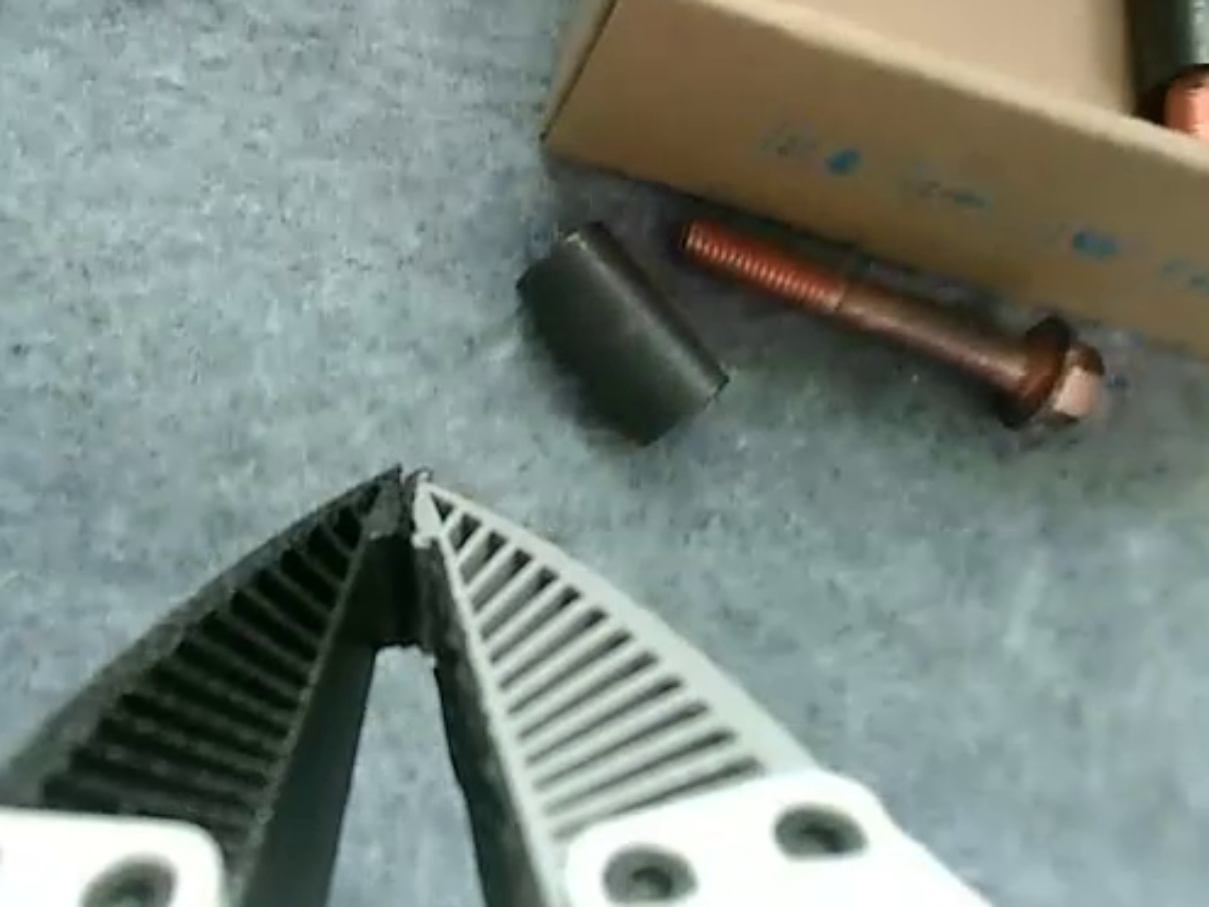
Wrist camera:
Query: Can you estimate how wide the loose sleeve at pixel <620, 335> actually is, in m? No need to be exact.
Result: 0.02 m.
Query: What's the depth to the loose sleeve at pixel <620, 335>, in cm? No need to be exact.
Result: 17 cm.
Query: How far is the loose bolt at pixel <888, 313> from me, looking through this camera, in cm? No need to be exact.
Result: 19 cm.
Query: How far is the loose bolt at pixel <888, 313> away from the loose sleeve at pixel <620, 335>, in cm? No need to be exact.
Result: 5 cm.
